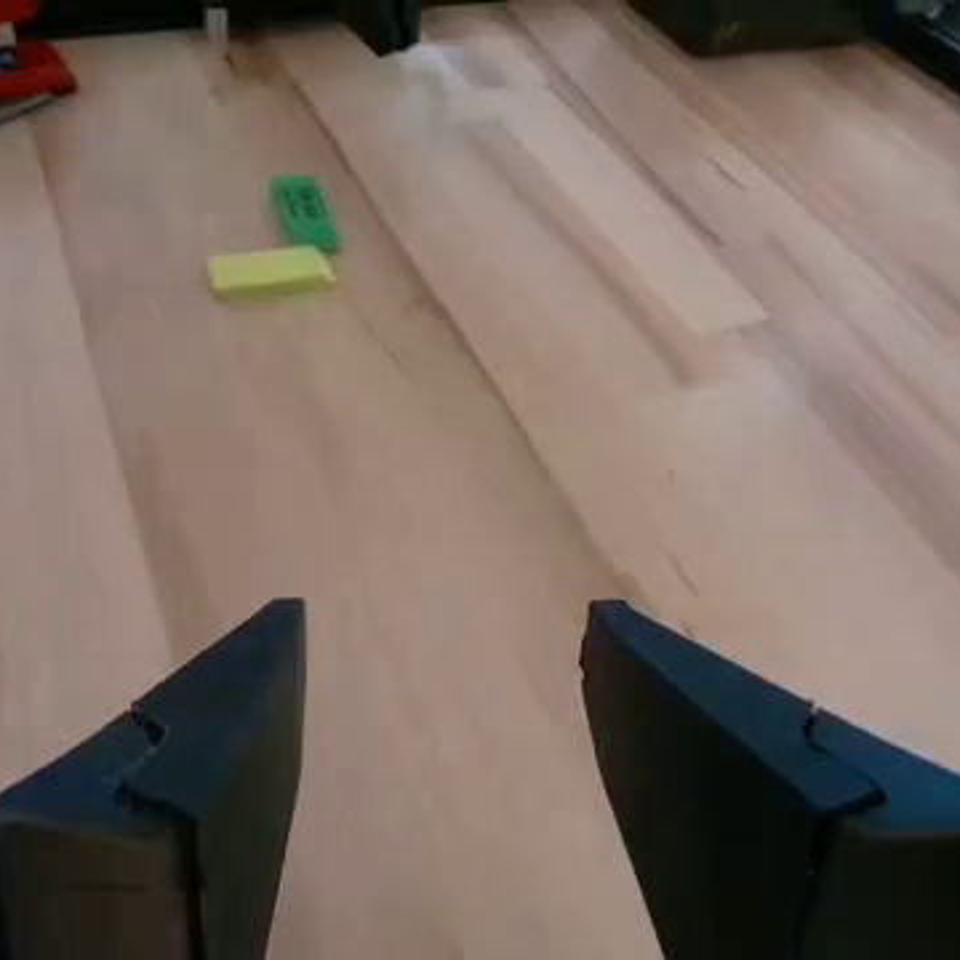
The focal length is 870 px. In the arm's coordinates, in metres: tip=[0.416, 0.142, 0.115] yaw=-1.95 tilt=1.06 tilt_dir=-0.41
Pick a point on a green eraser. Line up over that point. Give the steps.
Green eraser: at (300, 198)
Where the gripper would land: (388, 907)
Error right in the image ~ -0.037 m
Error up in the image ~ 0.285 m
Image right, in the arm's axes = (cos(yaw), sin(yaw)) = (cos(-1.95), sin(-1.95)) = (-0.370, -0.929)
Image up, in the arm's axes = (-sin(yaw), cos(yaw)) = (0.929, -0.370)
Move = error right * image right + error up * image up = -0.037 * (-0.370, -0.929) + 0.285 * (0.929, -0.370) = (0.278, -0.071) m
Goal = tip + move = (0.416, 0.142) + (0.278, -0.071) = (0.694, 0.071) m
Length of the move = sqrt(0.278**2 + (-0.071)**2) = 0.287 m
Lined up to begin with (within 0.02 m)? 0.287 >= 0.02, so no
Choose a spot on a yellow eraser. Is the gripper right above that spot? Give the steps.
Yellow eraser: at (268, 270)
Where the gripper would land: (388, 907)
Error right in the image ~ -0.048 m
Error up in the image ~ 0.233 m
Image right, in the arm's axes = (cos(yaw), sin(yaw)) = (cos(-1.95), sin(-1.95)) = (-0.370, -0.929)
Image up, in the arm's axes = (-sin(yaw), cos(yaw)) = (0.929, -0.370)
Move = error right * image right + error up * image up = -0.048 * (-0.370, -0.929) + 0.233 * (0.929, -0.370) = (0.234, -0.042) m
Goal = tip + move = (0.416, 0.142) + (0.234, -0.042) = (0.650, 0.100) m
Length of the move = sqrt(0.234**2 + (-0.042)**2) = 0.238 m
Lined up (within 0.02 m)? 0.238 >= 0.02, so no
